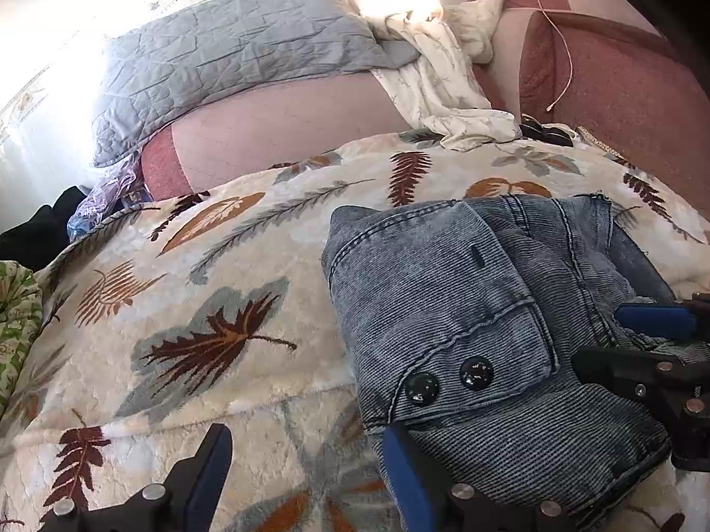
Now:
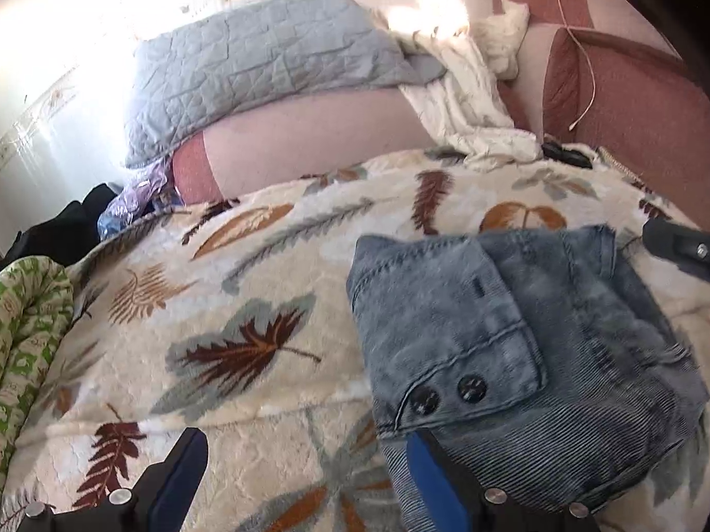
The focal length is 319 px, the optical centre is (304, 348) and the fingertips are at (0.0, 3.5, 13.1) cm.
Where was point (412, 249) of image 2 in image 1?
[395, 215]
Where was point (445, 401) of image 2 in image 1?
[446, 388]
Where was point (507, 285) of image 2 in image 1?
[509, 255]
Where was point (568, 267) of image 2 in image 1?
[566, 238]
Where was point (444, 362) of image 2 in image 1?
[441, 343]
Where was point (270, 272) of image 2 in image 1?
[240, 259]
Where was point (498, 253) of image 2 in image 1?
[493, 221]
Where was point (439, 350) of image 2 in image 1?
[434, 329]
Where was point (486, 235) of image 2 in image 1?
[476, 201]
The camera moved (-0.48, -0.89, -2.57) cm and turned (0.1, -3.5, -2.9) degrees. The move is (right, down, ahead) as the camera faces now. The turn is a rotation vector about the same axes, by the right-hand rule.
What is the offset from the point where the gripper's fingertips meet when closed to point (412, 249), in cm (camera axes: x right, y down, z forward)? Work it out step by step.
In image 1: (395, 215)
Lens distortion: too large to triangulate
Depth ~ 19.2 cm
Right of the camera ~ 7.0 cm
Down from the camera ~ -6.4 cm
Offset = (right, down, depth) - fingertips = (7.0, -6.4, 19.2) - (0.0, 3.5, 13.1) = (7.0, -9.9, 6.1) cm
Between the fingers? no
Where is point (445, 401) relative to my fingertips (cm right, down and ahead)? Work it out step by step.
In image 1: (446, 388)
Lens distortion: too large to triangulate
Depth ~ 13.7 cm
Right of the camera ~ 6.6 cm
Down from the camera ~ 2.5 cm
Offset = (right, down, depth) - fingertips = (6.6, 2.5, 13.7) - (0.0, 3.5, 13.1) = (6.6, -1.0, 0.6) cm
Between the fingers? no
